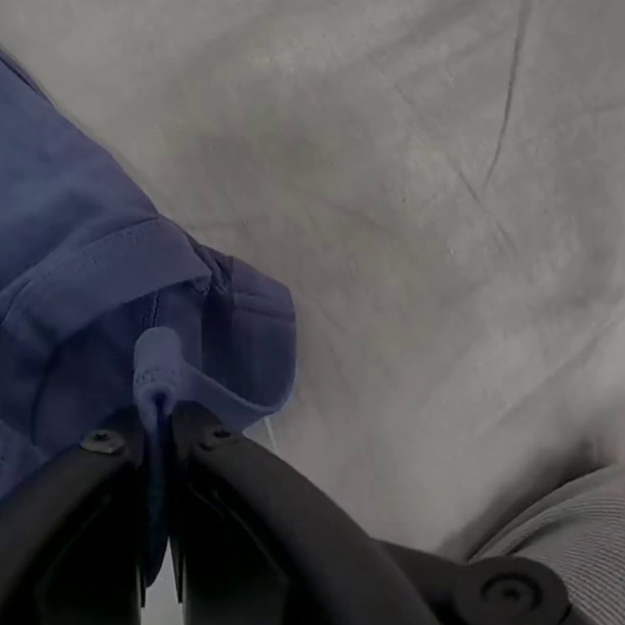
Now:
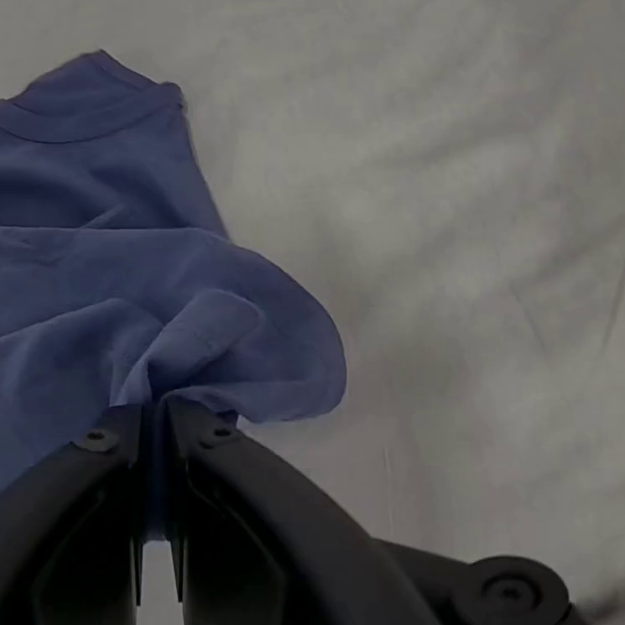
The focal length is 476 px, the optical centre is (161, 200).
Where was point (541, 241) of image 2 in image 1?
[403, 2]
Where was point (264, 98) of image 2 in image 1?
out of view
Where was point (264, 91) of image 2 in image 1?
out of view
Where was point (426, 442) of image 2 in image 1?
[280, 251]
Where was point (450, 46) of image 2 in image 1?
out of view
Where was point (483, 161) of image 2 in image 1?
out of view
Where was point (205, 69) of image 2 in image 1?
out of view
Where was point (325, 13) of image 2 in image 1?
out of view
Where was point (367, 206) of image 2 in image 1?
out of view
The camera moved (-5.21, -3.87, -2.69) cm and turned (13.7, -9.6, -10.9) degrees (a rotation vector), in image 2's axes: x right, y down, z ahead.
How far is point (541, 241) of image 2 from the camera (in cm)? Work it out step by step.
Match in image 1: (403, 2)
Lens distortion: too large to triangulate
Depth by eye ≈ 18.7 cm
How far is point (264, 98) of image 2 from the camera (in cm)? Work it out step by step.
Match in image 1: out of view, so can't triangulate
Depth by eye ≈ 29.2 cm
